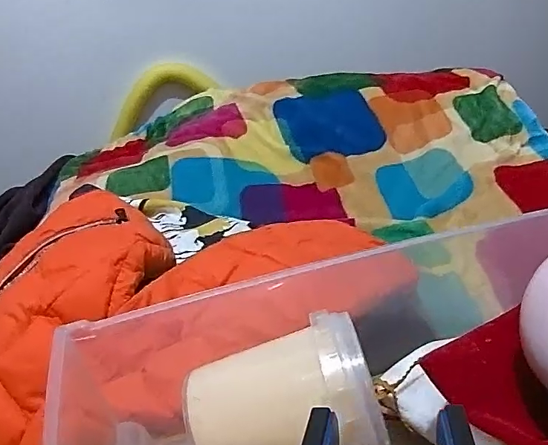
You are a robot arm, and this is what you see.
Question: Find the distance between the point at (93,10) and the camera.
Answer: 1.32m.

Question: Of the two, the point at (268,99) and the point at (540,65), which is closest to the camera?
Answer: The point at (268,99).

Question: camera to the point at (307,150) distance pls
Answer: 0.71m.

